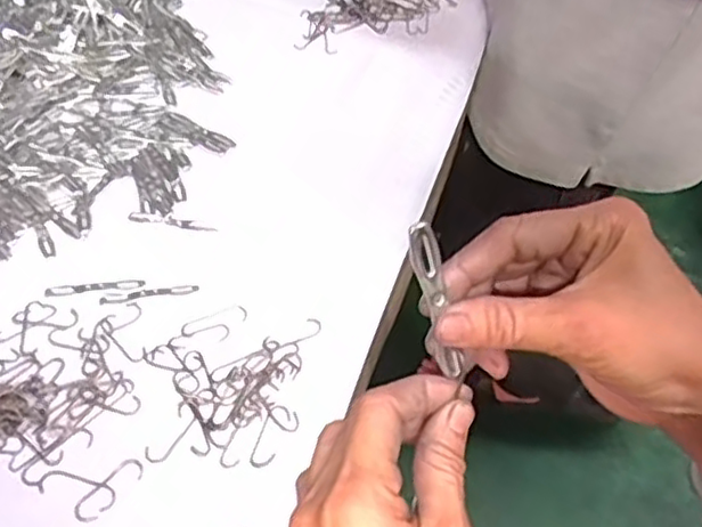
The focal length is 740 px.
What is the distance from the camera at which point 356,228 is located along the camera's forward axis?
58.3 centimetres

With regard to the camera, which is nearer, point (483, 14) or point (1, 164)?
point (1, 164)

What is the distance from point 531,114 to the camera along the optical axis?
0.716 m

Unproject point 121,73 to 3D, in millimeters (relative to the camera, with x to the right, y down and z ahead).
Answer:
(-207, -171, 666)

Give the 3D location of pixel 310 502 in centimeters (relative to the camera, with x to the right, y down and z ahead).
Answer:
(-1.4, 8.4, 25.9)

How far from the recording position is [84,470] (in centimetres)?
44.9

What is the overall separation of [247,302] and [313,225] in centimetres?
9.2

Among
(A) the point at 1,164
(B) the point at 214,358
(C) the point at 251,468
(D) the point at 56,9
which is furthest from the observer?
(D) the point at 56,9

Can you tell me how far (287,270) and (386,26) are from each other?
1.054 ft

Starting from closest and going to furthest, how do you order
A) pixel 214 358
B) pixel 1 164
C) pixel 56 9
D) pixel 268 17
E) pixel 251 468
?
pixel 251 468, pixel 214 358, pixel 1 164, pixel 56 9, pixel 268 17

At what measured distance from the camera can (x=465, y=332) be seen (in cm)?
27.3

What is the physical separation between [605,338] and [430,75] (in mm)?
482

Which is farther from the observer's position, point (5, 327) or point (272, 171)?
point (272, 171)

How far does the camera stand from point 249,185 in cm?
60.3

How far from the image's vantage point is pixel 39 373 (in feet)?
1.595

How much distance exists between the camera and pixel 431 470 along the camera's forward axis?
27.0 cm

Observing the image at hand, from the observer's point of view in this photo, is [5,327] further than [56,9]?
No

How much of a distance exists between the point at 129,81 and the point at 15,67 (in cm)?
9.4

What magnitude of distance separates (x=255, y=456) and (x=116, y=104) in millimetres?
352

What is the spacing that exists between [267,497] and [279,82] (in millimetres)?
391

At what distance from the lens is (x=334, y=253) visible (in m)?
0.565

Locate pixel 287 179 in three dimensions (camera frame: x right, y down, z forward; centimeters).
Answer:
(-5.2, -6.9, 61.2)

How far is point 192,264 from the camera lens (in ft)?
1.787
